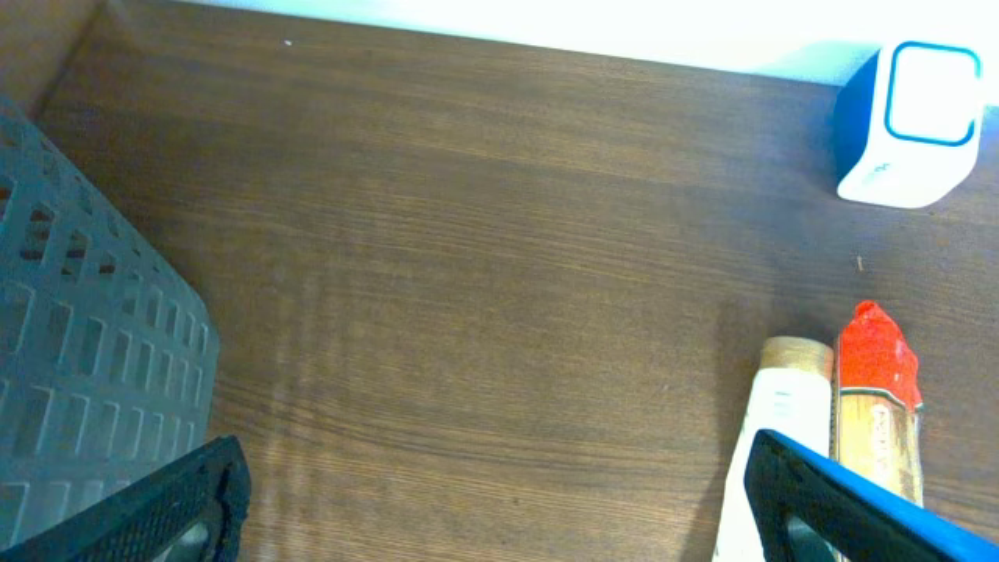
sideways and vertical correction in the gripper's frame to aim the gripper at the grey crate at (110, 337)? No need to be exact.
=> left 21 cm; down 7 cm
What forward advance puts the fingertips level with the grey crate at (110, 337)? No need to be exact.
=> 15 cm
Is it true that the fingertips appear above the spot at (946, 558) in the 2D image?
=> yes
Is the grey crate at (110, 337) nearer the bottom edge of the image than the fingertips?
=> no
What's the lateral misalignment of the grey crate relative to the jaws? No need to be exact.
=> left 21 cm
